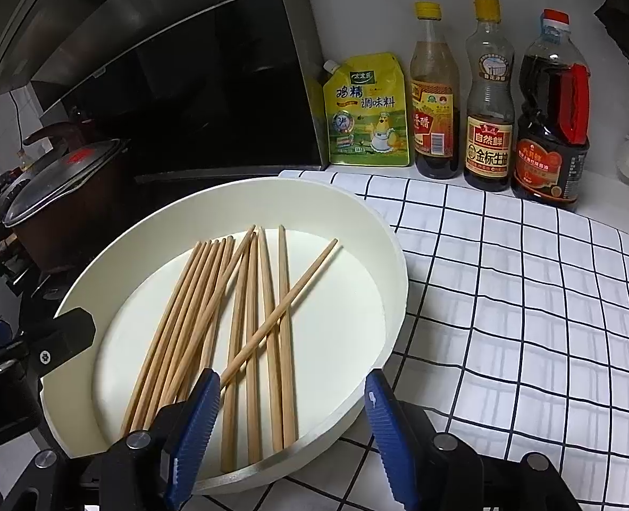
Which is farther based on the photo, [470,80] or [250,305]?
[470,80]

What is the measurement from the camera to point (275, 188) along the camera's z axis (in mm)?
319

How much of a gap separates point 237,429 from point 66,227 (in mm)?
295

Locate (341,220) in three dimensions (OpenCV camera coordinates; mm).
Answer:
(24, -31, 286)

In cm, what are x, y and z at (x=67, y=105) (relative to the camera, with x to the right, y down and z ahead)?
(-62.7, -42.9, 61.0)

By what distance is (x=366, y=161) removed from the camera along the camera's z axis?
1.589 ft

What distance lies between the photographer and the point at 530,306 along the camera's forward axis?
0.24 meters

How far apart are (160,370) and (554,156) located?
462mm

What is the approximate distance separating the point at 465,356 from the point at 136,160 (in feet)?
2.43

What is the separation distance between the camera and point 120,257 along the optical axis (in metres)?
0.30

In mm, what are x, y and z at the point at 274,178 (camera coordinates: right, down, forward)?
(-39, -76, 314)

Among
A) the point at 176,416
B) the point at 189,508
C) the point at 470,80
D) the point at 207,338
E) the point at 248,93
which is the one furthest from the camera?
the point at 248,93

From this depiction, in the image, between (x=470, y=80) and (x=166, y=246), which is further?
(x=470, y=80)

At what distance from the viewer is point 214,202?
33.4 cm

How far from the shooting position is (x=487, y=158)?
14.43 inches

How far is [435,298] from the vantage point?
0.893 feet

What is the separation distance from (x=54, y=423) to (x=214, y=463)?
111 mm

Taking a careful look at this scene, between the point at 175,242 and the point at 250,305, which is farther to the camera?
the point at 175,242

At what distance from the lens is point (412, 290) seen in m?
0.28

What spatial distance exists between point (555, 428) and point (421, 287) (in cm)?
17.0

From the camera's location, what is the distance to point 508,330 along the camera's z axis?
0.764 feet

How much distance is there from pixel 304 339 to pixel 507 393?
15.9 cm

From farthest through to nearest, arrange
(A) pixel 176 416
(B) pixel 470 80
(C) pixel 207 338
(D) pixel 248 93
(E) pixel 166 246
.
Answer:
1. (D) pixel 248 93
2. (B) pixel 470 80
3. (E) pixel 166 246
4. (C) pixel 207 338
5. (A) pixel 176 416
